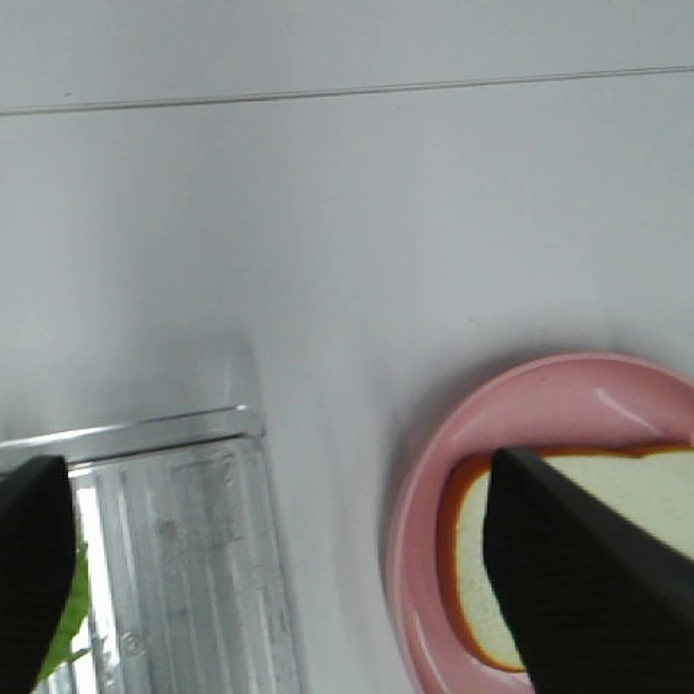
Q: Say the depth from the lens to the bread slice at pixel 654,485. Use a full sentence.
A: The camera is 340 mm from the bread slice at pixel 654,485.
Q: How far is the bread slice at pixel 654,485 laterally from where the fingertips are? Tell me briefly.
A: Approximately 181 mm to the right.
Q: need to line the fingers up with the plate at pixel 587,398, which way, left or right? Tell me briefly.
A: For the plate at pixel 587,398, it's right.
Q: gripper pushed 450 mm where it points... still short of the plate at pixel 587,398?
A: no
